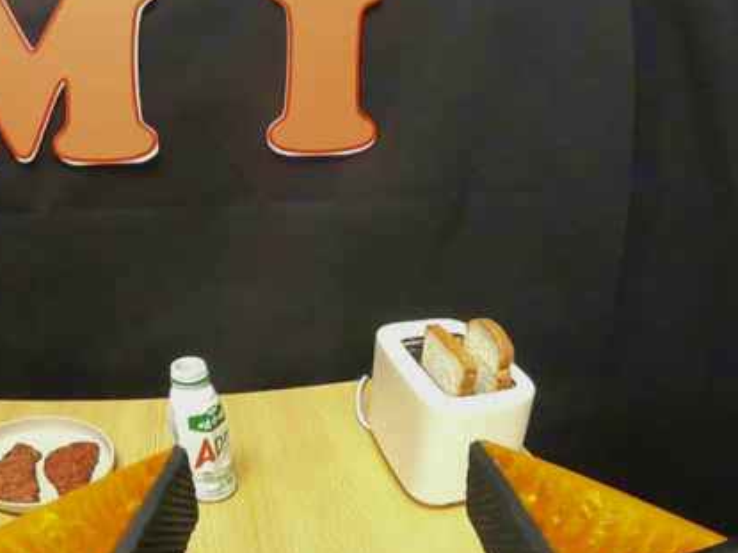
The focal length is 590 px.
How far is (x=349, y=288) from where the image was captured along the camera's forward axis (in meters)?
0.884

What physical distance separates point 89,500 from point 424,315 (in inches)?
33.20

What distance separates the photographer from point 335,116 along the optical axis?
787 millimetres

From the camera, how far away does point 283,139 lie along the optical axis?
0.776m

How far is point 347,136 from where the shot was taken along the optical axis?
0.803m

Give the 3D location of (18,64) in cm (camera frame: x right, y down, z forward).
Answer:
(-47.5, -31.2, 62.1)

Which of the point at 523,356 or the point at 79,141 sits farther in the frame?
the point at 523,356

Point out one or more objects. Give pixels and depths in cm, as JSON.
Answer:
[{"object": "white toaster", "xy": [443, 408], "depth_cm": 48.5}, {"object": "small bottle", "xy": [201, 427], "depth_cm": 50.6}]

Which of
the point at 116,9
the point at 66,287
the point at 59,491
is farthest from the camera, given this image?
the point at 66,287

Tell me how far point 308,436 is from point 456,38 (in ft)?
2.222

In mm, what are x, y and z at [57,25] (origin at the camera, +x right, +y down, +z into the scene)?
(-417, -371, 616)

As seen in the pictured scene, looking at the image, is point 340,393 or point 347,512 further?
point 340,393

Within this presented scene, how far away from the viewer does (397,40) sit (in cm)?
77.7

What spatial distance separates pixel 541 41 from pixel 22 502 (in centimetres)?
103.2

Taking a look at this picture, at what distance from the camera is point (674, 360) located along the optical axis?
861 millimetres

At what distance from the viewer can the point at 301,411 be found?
2.386 ft

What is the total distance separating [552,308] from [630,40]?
578 millimetres

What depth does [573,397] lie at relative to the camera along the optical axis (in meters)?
1.084
